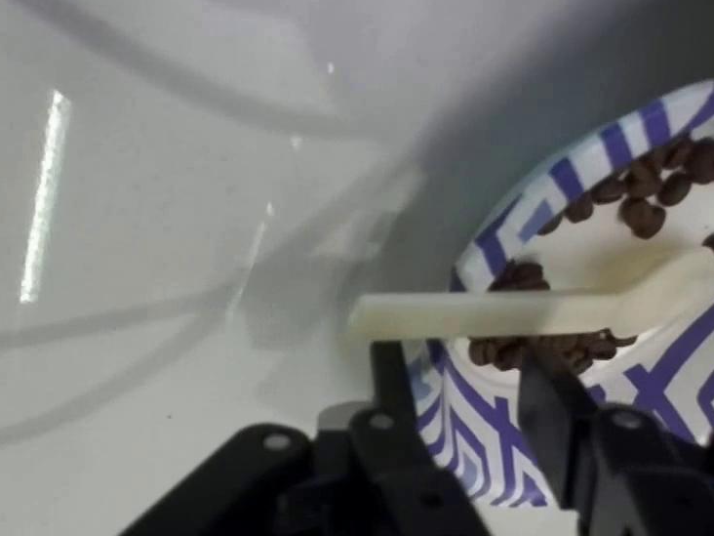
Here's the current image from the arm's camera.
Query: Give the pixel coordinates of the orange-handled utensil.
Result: not visible
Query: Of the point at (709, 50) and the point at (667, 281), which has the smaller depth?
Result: the point at (709, 50)
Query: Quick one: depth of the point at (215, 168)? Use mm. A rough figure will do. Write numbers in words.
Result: one hundred fifty-four millimetres
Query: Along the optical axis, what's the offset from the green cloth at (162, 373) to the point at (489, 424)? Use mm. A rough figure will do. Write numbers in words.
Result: not in the image
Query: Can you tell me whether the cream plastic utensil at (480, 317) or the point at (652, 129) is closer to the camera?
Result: the point at (652, 129)
